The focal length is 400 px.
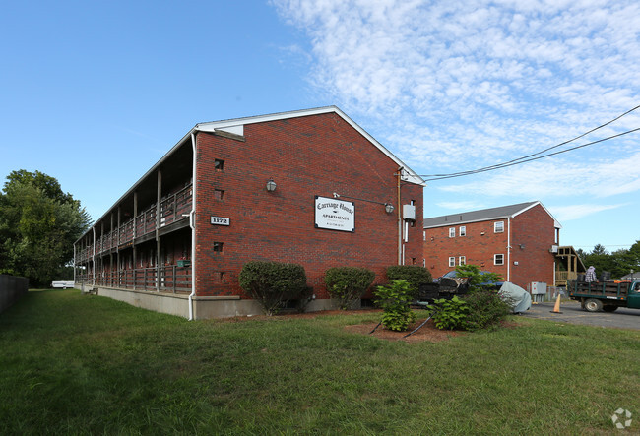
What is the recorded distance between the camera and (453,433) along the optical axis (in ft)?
11.6

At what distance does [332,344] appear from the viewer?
7.57 metres

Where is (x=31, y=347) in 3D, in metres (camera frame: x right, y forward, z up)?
(-5.48, 7.63, -2.46)

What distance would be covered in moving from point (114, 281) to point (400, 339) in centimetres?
2246

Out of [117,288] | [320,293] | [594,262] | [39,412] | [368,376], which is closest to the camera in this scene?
[39,412]

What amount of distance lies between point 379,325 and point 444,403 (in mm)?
5843

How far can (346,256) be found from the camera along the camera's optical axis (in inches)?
643

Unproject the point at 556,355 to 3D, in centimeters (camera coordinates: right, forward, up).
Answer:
(396, 673, -231)

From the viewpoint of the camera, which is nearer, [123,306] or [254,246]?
[254,246]

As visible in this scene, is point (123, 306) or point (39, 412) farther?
point (123, 306)

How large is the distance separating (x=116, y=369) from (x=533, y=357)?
650 cm

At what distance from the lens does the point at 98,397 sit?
4.62m

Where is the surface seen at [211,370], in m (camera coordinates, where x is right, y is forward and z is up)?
(-1.57, 5.80, -2.20)

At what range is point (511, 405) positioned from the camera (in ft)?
13.7

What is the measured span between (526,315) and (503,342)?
30.0 feet

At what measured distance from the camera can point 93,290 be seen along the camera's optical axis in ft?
96.7

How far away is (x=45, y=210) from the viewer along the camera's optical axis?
44.3m

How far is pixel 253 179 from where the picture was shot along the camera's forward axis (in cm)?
1377

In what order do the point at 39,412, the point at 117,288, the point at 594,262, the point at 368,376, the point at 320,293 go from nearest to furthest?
the point at 39,412 → the point at 368,376 → the point at 320,293 → the point at 117,288 → the point at 594,262

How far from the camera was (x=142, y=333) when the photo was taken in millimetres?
9430

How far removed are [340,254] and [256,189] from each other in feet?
14.8

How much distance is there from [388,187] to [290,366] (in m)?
13.2

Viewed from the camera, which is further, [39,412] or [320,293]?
[320,293]
